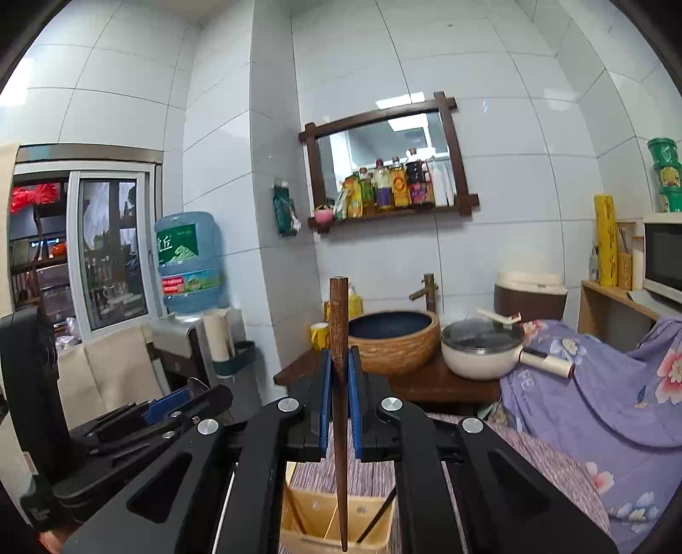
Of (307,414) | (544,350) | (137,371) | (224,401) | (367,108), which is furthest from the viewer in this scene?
(367,108)

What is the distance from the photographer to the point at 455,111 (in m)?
0.90

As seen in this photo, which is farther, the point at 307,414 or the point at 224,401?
the point at 224,401

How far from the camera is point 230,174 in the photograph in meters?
0.93

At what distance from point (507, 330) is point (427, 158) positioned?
74.1cm

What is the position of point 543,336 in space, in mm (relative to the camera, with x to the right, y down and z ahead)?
(622, 149, 617)

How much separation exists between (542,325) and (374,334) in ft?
2.15

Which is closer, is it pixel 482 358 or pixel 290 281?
pixel 482 358

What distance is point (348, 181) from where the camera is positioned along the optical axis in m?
1.09

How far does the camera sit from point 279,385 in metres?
0.93

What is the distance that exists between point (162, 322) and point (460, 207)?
4.232 feet

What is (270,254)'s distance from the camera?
3.238 feet

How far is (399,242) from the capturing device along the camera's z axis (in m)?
1.12

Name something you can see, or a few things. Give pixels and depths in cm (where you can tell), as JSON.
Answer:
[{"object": "wooden chopstick", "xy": [340, 362], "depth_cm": 11.1}, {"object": "holder", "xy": [311, 524]}]

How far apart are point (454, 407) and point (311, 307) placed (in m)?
0.77

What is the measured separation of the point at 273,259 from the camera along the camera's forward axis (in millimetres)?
1002

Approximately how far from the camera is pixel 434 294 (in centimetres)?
110.0

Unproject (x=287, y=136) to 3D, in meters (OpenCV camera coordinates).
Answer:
(-0.256, -0.724, 1.090)
